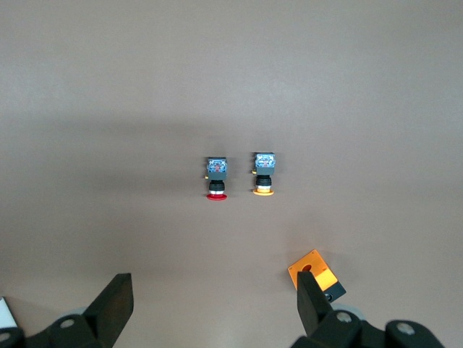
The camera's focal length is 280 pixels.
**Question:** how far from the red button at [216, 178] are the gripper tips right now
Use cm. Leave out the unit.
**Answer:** 34.8

